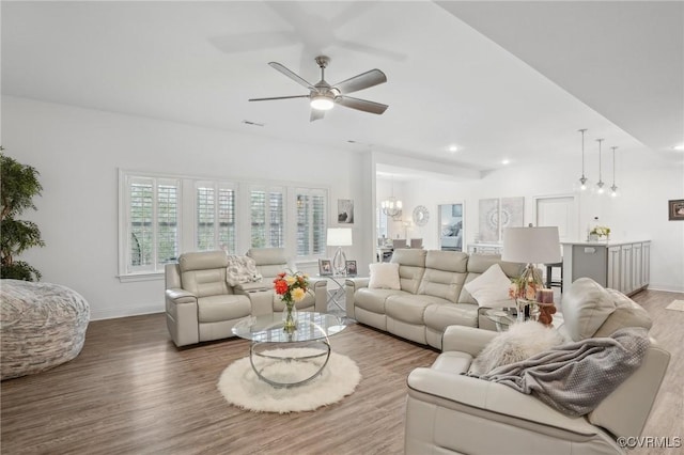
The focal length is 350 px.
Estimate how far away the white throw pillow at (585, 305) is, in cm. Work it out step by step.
Edges: (587, 277), (587, 338)
True span: about 28.8 cm
Apparent span = 338 - 277 = 61 px
Depth = focal length * true span / apparent span = 350 * 28.8 / 61 = 165.2 cm
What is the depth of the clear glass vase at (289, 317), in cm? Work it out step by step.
Edges: (291, 301), (289, 333)
True span: about 29.2 cm
Apparent span = sqrt((291 - 289)^2 + (333 - 301)^2) = 32 px
Depth = focal length * true span / apparent span = 350 * 29.2 / 32 = 319.4 cm
